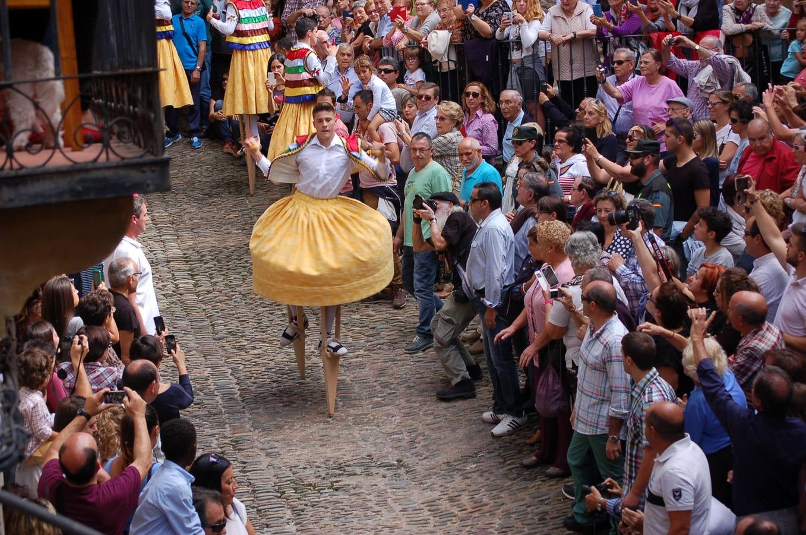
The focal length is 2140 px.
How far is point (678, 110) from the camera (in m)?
18.445
